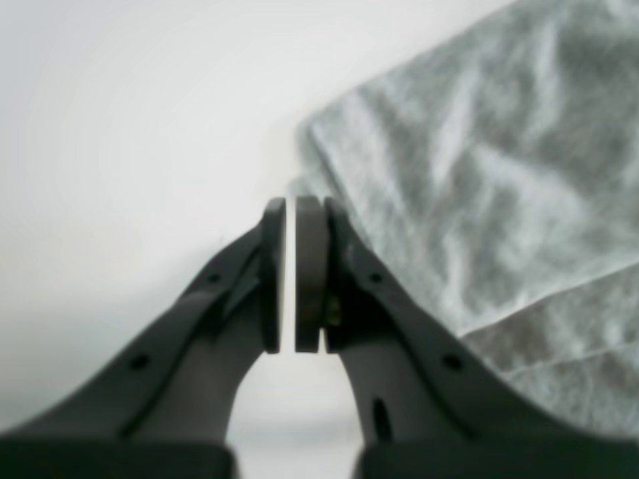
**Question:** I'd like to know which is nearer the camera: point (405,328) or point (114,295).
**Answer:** Closer: point (405,328)

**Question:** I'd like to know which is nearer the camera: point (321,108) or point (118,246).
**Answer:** Closer: point (321,108)

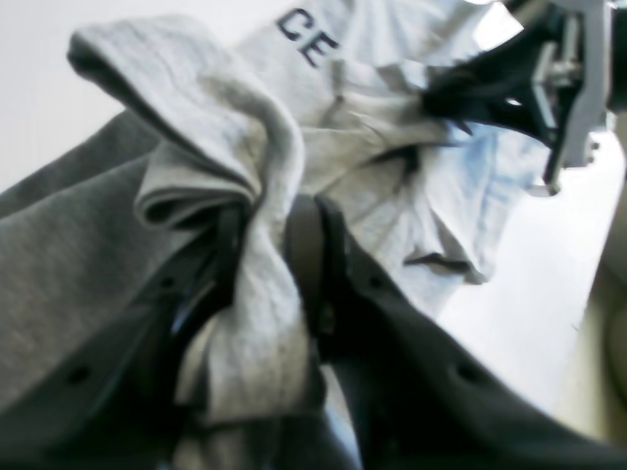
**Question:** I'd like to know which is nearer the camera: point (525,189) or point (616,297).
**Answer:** Closer: point (525,189)

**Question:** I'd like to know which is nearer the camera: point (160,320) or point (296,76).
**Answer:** Closer: point (160,320)

